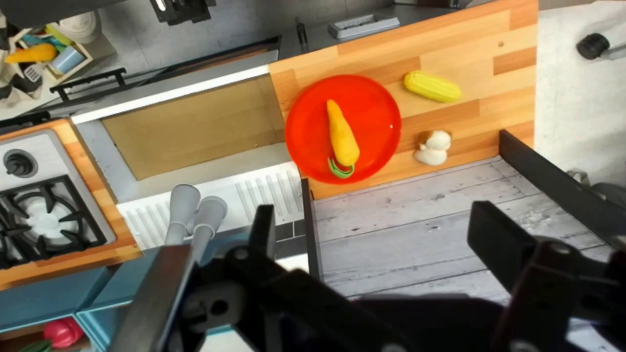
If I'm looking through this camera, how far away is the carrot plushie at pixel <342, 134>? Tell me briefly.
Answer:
I'd say 21.2 inches.
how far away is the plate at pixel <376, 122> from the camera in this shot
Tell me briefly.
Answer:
Looks like 22.3 inches.
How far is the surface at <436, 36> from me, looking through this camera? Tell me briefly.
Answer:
It's about 20.9 inches away.
